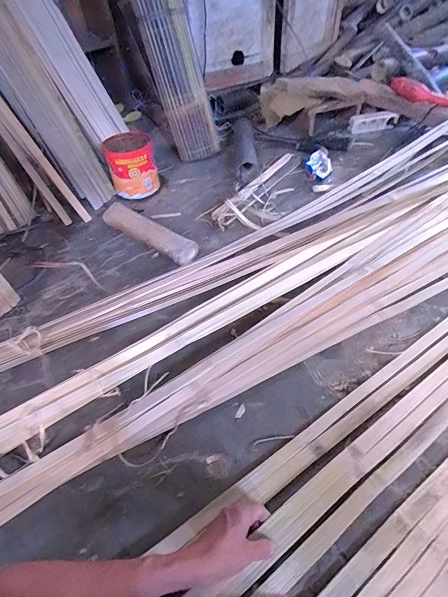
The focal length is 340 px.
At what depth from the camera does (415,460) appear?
552mm

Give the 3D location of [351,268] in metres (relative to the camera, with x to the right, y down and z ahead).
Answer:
(0.308, -0.072, 0.816)

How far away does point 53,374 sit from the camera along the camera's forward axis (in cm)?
71.0

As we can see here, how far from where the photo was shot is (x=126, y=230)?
96.9cm

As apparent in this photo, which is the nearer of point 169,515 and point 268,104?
point 169,515

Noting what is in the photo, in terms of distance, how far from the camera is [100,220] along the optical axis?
102.8 cm

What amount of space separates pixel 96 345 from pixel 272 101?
44.06 inches

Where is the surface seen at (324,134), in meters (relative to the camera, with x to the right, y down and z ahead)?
(0.381, -0.624, 1.275)

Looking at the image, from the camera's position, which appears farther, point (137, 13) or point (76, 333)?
point (137, 13)

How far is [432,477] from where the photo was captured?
1.750 ft

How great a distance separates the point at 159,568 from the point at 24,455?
0.329 m

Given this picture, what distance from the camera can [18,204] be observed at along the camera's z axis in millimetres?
1153

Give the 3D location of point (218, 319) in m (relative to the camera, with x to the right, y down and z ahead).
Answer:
(-0.011, 0.046, 0.747)

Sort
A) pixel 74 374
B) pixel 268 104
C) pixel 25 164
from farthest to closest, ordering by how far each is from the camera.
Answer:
pixel 268 104
pixel 25 164
pixel 74 374

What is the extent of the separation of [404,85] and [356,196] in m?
0.636

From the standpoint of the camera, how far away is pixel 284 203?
1.050 meters

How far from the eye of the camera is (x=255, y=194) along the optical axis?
105.8 cm

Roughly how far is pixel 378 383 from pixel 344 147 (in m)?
0.950

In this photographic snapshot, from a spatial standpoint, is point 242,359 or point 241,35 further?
point 241,35

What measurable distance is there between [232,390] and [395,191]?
31.37 inches

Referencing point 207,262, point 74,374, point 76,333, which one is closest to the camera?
point 74,374

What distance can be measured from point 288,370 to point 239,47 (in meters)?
1.384

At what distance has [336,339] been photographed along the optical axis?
2.334 ft
